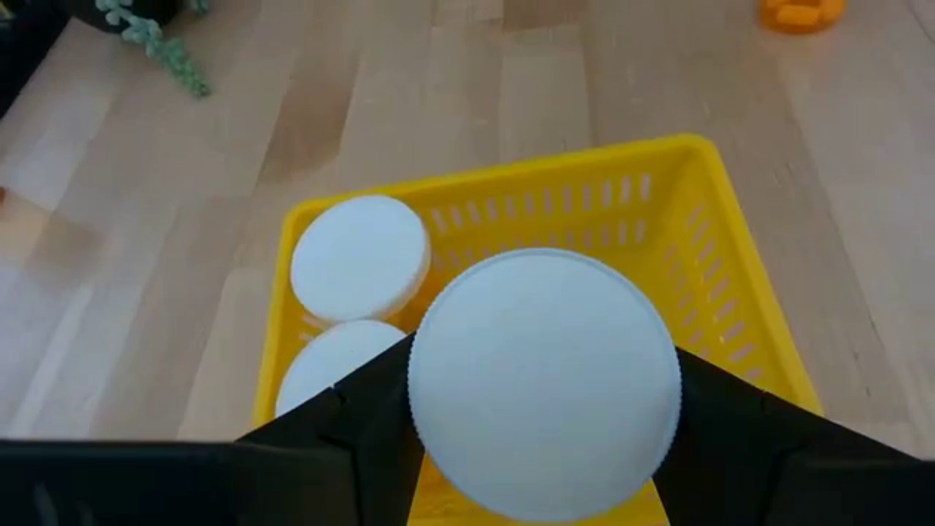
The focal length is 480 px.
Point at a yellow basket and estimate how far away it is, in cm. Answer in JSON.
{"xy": [631, 203], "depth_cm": 17.7}
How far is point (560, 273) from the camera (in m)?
0.087
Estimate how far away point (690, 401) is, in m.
0.075
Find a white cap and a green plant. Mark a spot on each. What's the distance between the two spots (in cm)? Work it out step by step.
White cap: at (547, 377), depth ≈ 7.9 cm
Green plant: at (140, 34), depth ≈ 33.4 cm
Offset in the image plane ≈ 31.0 cm
Depth offset = 33.4 − 7.9 = 25.5 cm
Straight-line distance = √(offset in the image plane² + depth offset²) = √(31.0² + 25.5²) = 40.1 cm
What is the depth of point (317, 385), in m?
0.130
